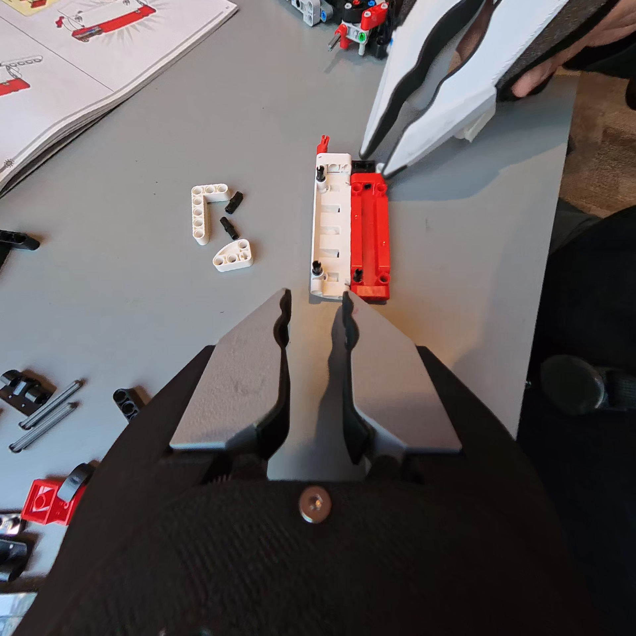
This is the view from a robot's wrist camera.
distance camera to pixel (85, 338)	15.4 cm
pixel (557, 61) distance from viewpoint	14.5 cm
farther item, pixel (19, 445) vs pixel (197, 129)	pixel (197, 129)
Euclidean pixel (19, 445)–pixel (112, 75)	25.8 cm
